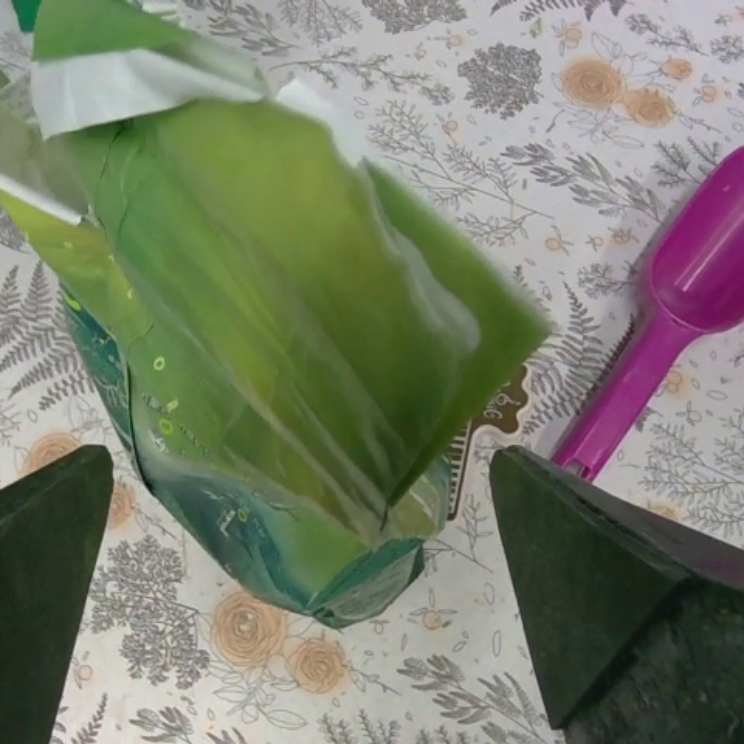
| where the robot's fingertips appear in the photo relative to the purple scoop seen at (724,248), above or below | below |
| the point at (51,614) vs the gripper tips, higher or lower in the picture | lower |
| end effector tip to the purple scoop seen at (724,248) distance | 31 cm |
